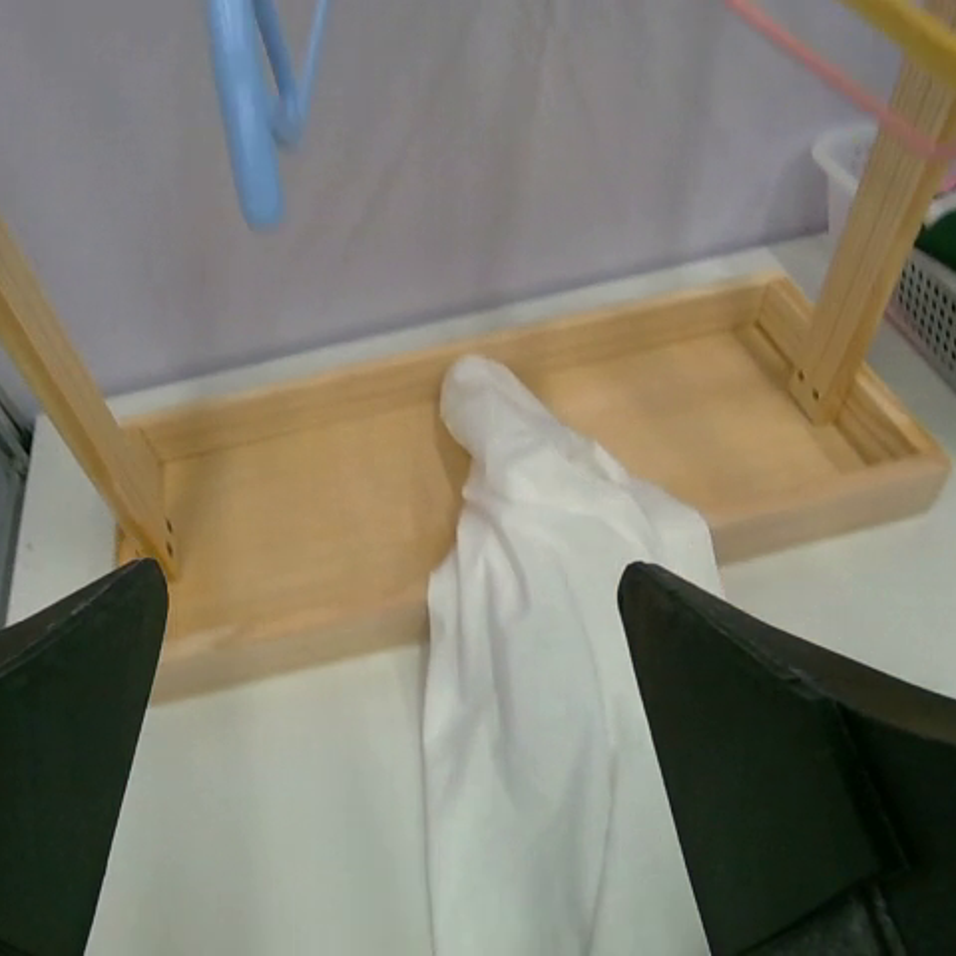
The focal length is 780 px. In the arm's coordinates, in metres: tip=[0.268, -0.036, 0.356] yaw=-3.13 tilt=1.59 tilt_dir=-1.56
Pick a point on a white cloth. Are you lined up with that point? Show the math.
White cloth: pixel (554, 855)
Spot straight below the gripper: (484, 949)
Gap right in the image ≈ 0.042 m
Gap up in the image ≈ 0.044 m
Image right, in the arm's axes = (cos(yaw), sin(yaw)) = (cos(-3.13), sin(-3.13)) = (-1.000, -0.012)
Image up, in the arm's axes = (-sin(yaw), cos(yaw)) = (0.012, -1.000)
Move = gap right · image right + gap up · image up = 0.042 · (-1.000, -0.012) + 0.044 · (0.012, -1.000) = (-0.041, -0.045) m
Target = tip + move = (0.268, -0.036) + (-0.041, -0.045) = (0.227, -0.081) m
Length of the move = √((-0.041)² + (-0.045)²) = 0.061 m
Lined up (within 0.02 m)? 0.061 ≥ 0.02, so no
